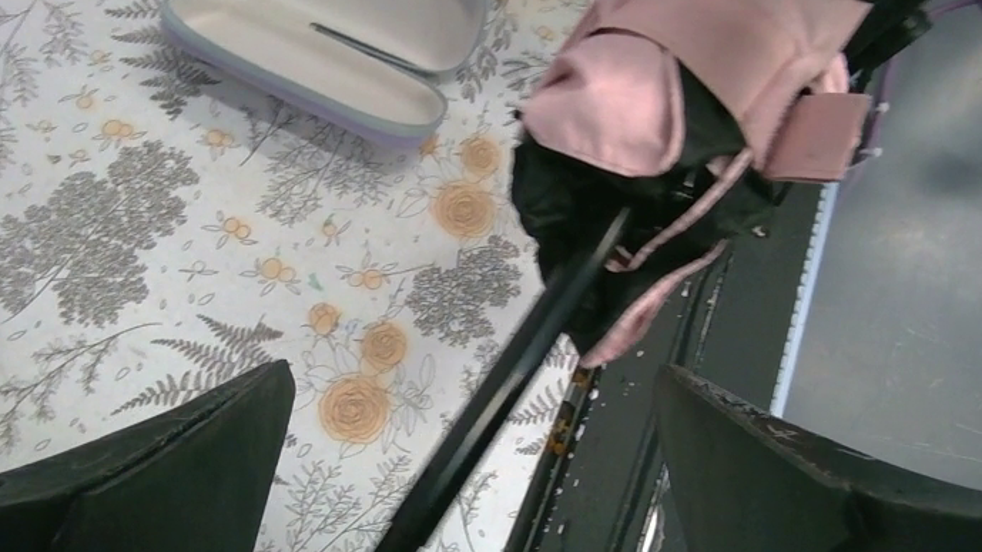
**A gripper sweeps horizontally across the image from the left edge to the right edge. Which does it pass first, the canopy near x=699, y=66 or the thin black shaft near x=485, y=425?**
the thin black shaft

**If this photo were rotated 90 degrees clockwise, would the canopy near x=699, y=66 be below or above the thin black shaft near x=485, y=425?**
below

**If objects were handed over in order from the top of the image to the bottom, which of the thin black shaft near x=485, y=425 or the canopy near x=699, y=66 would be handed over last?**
the thin black shaft

